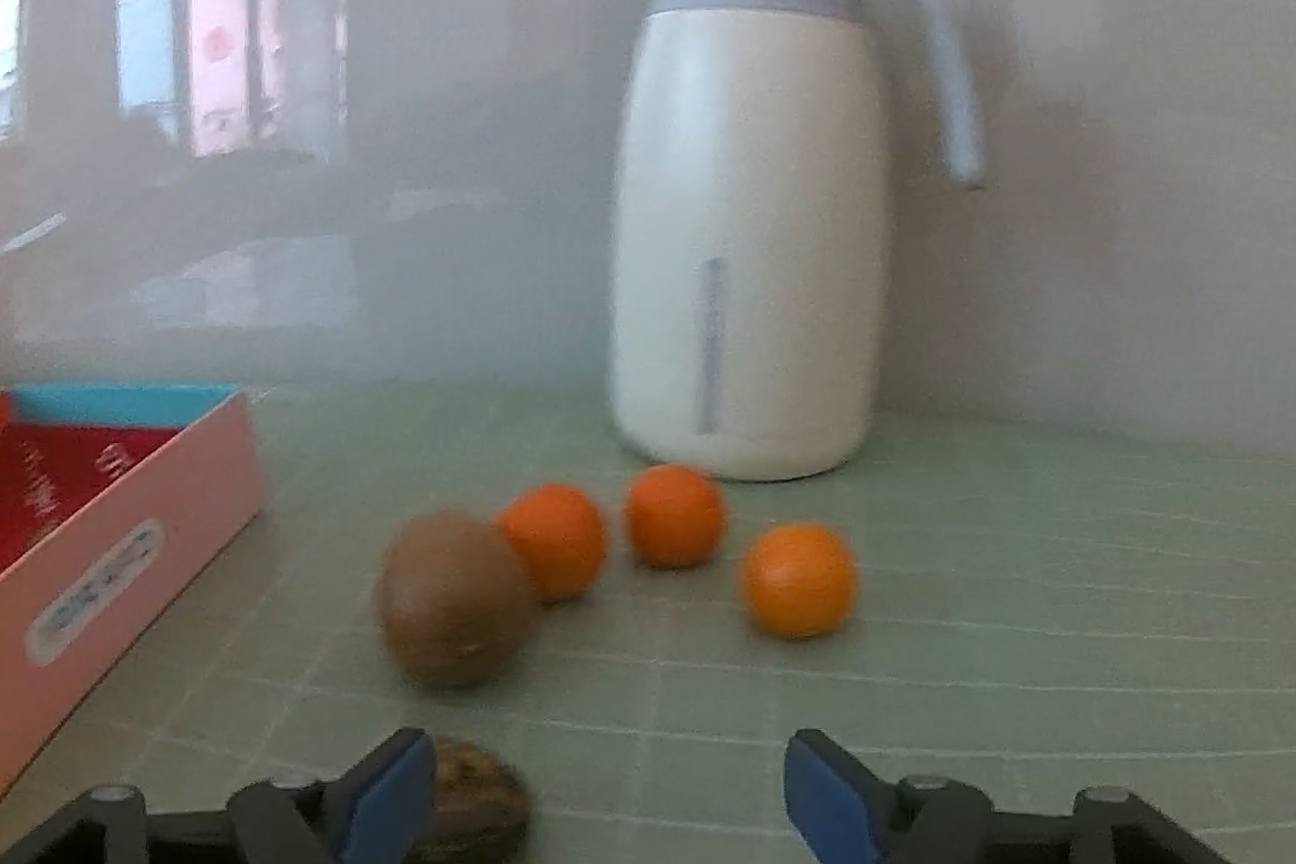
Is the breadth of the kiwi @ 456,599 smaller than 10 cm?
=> yes
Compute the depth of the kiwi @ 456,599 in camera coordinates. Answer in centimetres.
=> about 23.5 cm
